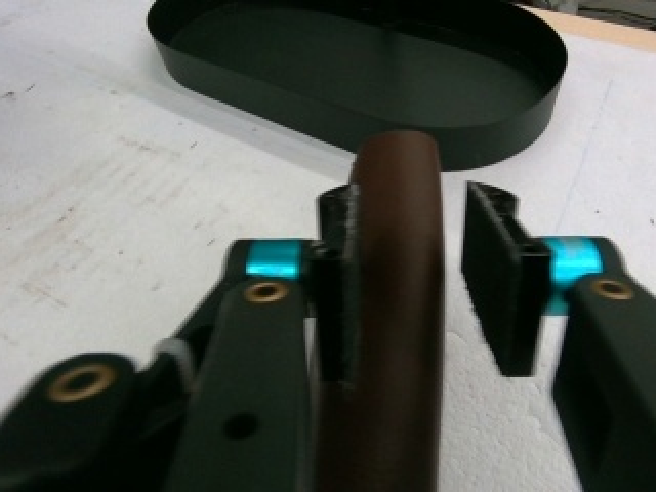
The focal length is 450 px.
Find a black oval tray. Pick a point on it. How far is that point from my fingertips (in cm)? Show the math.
Where the fingertips would meet: pixel (411, 271), depth: about 11.2 cm
Black oval tray: pixel (351, 70), depth: about 31.2 cm
Ahead = object depth - fingertip depth = 31.2 - 11.2 = 20.0 cm
Right of the fingertips: about -2.6 cm
Down from the fingertips: about -12.9 cm
Distance = sqrt(ahead^2 + right^2 + down^2) = sqrt(20.0^2 + (-2.6)^2 + (-12.9)^2) = 23.9 cm
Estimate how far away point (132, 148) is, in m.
0.267
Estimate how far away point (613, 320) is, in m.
0.066
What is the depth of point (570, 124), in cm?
26.7
